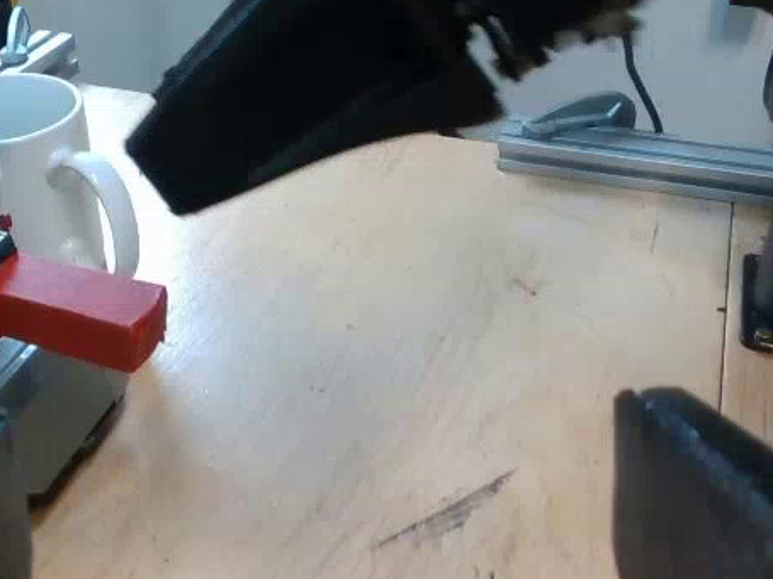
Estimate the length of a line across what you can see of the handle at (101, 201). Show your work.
Physical size ≈ 6.1 cm
Edge pixels: (62, 149), (139, 253)
Apparent size = √((139 − 62)² + (253 − 149)²) = 129 px
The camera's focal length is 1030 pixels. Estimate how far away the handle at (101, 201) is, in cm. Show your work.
Distance = focal length × physical size ÷ apparent size = 1030 × 6.1 ÷ 129 = 48.7 cm
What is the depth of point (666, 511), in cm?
10.4
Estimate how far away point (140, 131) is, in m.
0.222
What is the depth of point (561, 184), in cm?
61.5
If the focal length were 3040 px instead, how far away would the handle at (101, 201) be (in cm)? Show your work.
Distance = focal length × physical size ÷ apparent size = 3040 × 6.1 ÷ 129 = 143.8 cm
